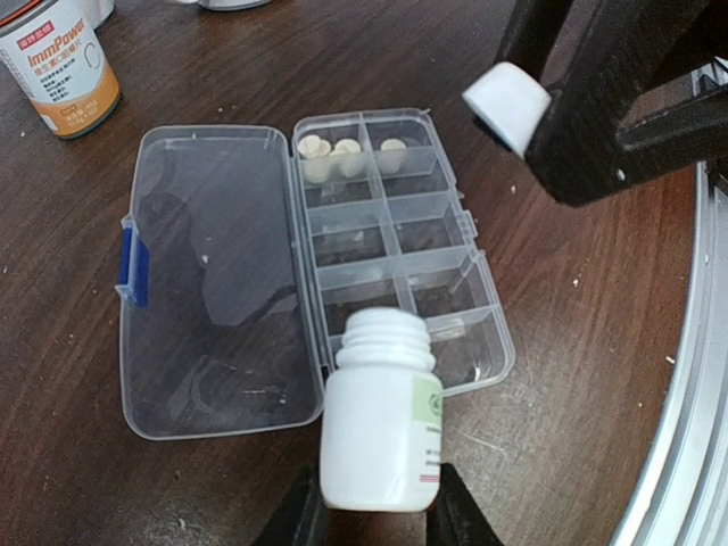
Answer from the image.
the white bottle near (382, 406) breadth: 2.6 centimetres
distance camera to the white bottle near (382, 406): 7.9 centimetres
